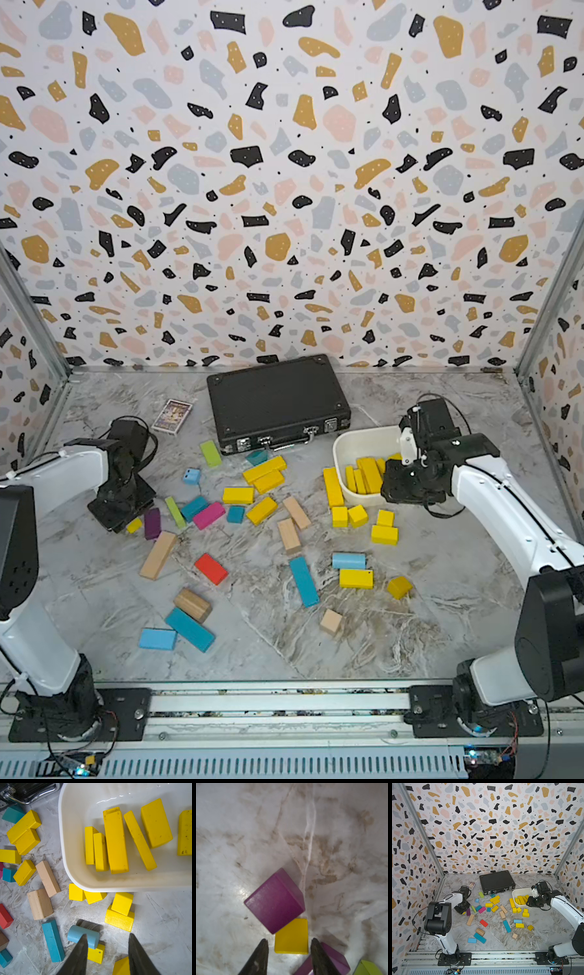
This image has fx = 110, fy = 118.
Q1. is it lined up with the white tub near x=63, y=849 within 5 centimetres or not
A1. No

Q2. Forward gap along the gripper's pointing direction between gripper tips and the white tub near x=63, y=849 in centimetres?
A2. 9.7 centimetres

